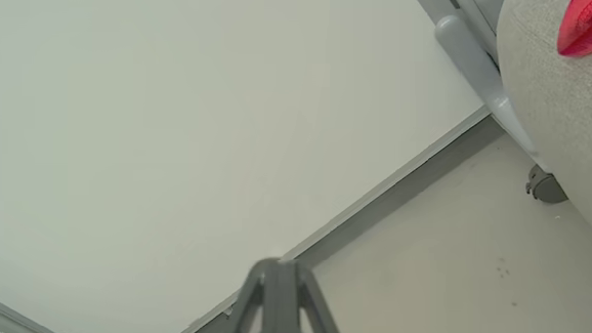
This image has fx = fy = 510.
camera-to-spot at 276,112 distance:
81.1 cm
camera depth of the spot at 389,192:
97.9 cm
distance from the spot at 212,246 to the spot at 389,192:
35.4 cm
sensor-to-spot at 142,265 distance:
94.2 cm
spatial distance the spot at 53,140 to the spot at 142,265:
28.8 cm
